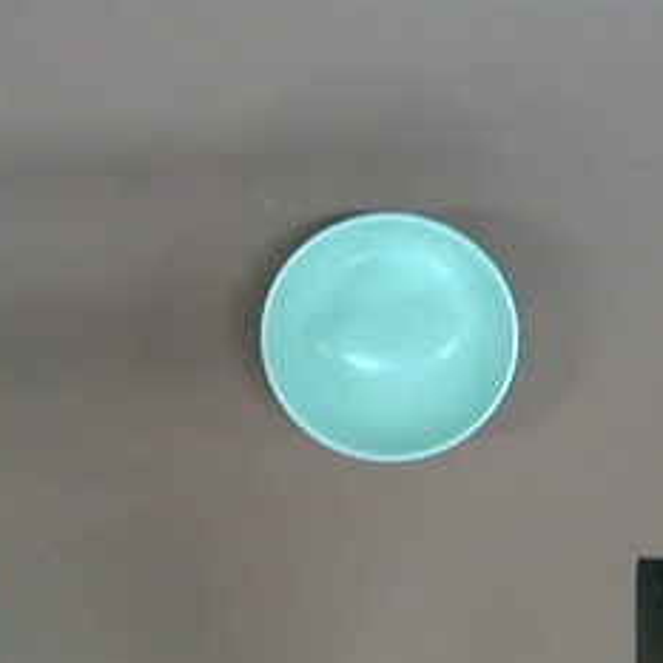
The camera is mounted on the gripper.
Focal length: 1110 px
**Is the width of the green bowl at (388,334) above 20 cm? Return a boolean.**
False

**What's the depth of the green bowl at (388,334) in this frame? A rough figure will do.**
Maybe 62 cm.

